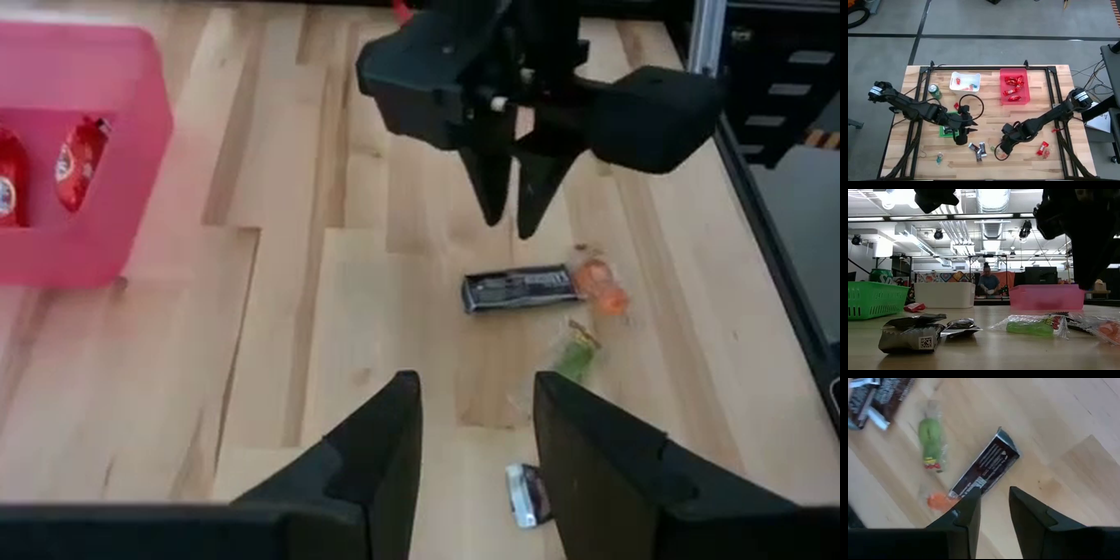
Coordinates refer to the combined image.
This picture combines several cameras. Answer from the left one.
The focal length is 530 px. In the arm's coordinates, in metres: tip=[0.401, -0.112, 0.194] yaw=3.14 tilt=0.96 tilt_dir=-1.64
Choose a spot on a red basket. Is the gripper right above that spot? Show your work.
Red basket: at (49, 262)
Going straight down, the gripper lands at: (420, 555)
Offset right in the picture ≈ -0.221 m
Offset up in the picture ≈ 0.149 m
Picture right, in the arm's axes = (cos(yaw), sin(yaw)) = (cos(3.14), sin(3.14)) = (-1.000, 0.002)
Picture up, in the arm's axes = (-sin(yaw), cos(yaw)) = (-0.002, -1.000)
Move = offset right × picture right + offset up × picture up = -0.221 × (-1.000, 0.002) + 0.149 × (-0.002, -1.000) = (0.221, -0.149) m
Target = tip + move = (0.401, -0.112) + (0.221, -0.149) = (0.622, -0.261) m
Distance to move = √(0.221² + (-0.149)²) = 0.267 m
Lined up (within 0.02 m)? 0.267 ≥ 0.02, so no
